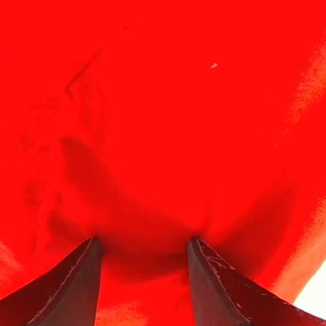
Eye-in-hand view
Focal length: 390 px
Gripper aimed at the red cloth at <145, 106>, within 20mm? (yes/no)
No.

